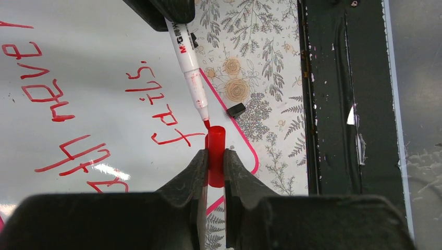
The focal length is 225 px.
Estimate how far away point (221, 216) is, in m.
0.281
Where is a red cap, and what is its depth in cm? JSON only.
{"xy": [216, 153], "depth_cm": 13.9}
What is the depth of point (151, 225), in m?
0.036
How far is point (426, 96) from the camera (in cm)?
34.5
